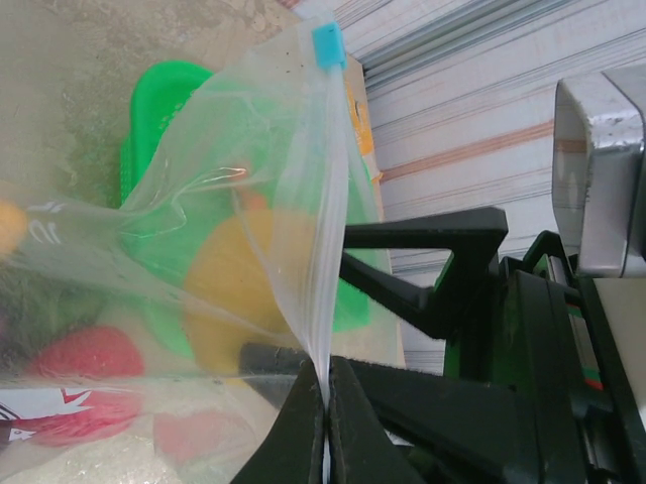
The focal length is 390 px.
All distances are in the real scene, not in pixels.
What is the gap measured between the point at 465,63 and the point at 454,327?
0.802 m

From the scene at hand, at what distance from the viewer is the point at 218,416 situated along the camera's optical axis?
0.414 meters

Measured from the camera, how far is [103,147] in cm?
37.8

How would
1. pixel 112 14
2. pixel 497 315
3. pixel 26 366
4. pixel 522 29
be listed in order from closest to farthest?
pixel 497 315 → pixel 26 366 → pixel 112 14 → pixel 522 29

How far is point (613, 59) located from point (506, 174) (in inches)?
9.84

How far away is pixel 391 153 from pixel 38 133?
710mm

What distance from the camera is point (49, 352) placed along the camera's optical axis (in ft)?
0.976

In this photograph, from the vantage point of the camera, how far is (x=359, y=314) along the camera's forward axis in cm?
53.8

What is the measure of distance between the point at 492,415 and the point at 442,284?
0.237 feet

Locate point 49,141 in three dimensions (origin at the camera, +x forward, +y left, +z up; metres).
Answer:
(0.341, 0.236, 0.086)

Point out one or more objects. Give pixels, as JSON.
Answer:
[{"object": "zipper", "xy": [334, 193]}]

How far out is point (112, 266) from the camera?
34.3 centimetres

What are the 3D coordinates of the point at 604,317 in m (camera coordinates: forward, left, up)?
(0.112, -0.082, -0.022)

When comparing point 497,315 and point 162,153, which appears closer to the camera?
point 497,315

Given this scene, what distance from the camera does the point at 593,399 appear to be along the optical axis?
93 millimetres

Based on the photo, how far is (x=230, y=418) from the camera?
0.424 meters

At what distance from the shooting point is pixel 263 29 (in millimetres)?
617

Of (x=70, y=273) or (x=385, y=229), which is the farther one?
(x=70, y=273)
